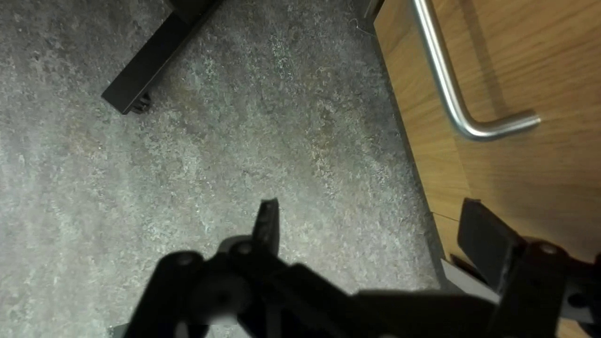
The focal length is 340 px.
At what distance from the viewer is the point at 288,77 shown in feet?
2.921

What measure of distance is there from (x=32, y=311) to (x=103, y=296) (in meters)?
0.191

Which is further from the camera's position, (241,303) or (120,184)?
(120,184)

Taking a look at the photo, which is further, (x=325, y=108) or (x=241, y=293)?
(x=325, y=108)

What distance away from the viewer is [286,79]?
0.891 m

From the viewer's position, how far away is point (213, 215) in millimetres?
896

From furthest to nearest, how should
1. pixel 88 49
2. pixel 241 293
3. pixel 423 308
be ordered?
pixel 88 49
pixel 241 293
pixel 423 308

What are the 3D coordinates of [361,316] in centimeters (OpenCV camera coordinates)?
(1.3, 3.2, 7.6)

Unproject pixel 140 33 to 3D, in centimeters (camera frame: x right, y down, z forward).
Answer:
(-41.7, -35.4, 88.7)

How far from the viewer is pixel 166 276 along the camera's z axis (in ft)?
0.330

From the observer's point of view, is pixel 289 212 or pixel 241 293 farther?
pixel 289 212

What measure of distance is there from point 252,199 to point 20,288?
2.129 ft

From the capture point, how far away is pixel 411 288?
2.944 feet

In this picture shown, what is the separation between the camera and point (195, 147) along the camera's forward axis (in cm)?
89.3

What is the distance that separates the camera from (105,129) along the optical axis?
892 millimetres

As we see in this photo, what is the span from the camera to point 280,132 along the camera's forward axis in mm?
892

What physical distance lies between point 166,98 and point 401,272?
758mm

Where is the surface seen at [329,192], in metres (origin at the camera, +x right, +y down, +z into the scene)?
(0.070, 0.056, 0.894)

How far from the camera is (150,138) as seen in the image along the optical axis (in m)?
0.893

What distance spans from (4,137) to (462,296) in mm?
1143

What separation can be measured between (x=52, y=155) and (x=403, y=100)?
2.901ft

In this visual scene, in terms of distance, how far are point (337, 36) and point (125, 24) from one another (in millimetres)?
545

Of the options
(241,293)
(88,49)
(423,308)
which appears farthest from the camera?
(88,49)
